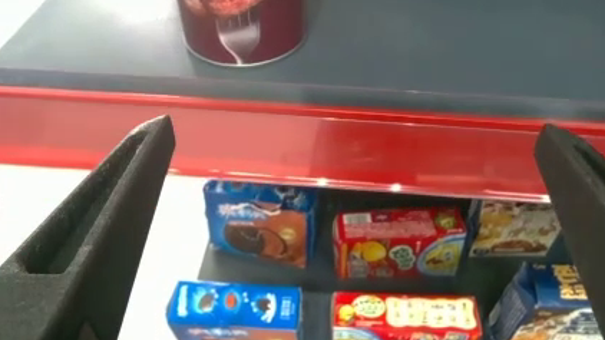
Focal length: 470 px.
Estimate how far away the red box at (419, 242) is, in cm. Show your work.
Physical span: about 15.8 cm
Opposite edges: (336, 244), (465, 241)
Span in pixels = sqrt((465 - 336)^2 + (244 - 241)^2) = 129 px
Depth = focal length * physical span / span in pixels = 470 * 15.8 / 129 = 57.6 cm
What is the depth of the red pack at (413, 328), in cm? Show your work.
Physical span: about 15.5 cm
Opposite edges: (335, 326), (481, 331)
Span in pixels = sqrt((481 - 335)^2 + (331 - 326)^2) = 146 px
Depth = focal length * physical span / span in pixels = 470 * 15.5 / 146 = 49.9 cm
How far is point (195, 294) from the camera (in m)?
0.515
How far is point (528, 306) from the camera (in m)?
0.450
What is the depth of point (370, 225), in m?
0.568
